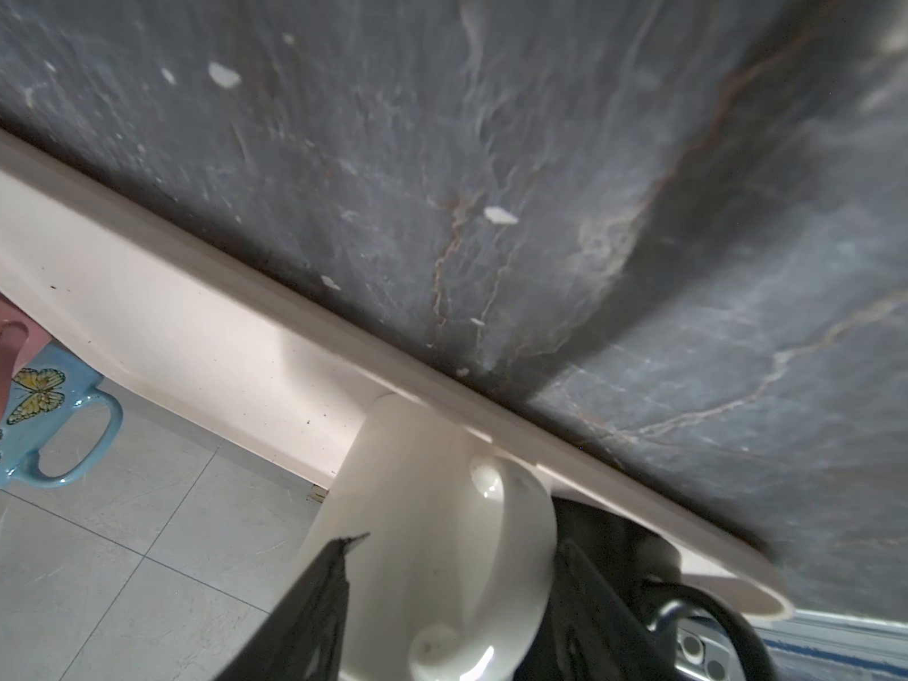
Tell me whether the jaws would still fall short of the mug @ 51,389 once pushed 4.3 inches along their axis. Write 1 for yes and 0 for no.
1
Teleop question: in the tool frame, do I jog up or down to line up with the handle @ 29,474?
The gripper should go down.
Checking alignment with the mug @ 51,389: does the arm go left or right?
From what I can see, left.
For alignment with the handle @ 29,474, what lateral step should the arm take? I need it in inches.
It comes to 14.4 inches to the left.
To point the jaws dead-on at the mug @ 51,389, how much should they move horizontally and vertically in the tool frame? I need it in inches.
It's 13.8 inches to the left and 3.7 inches down in the gripper's frame.
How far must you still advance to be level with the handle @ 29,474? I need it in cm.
17.9 centimeters in the pointing direction.
